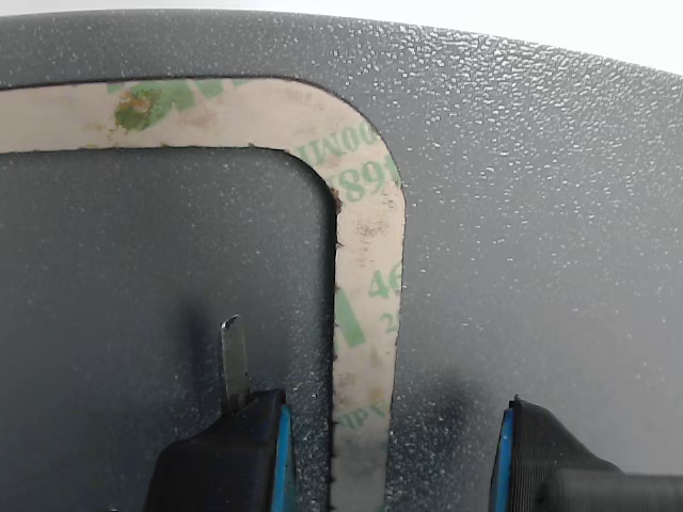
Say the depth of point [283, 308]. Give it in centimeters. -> 12.4 centimeters
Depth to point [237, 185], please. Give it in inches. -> 4.5 inches
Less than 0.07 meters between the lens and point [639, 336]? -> no
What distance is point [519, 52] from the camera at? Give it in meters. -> 0.110 meters
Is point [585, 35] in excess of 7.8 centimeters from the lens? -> yes
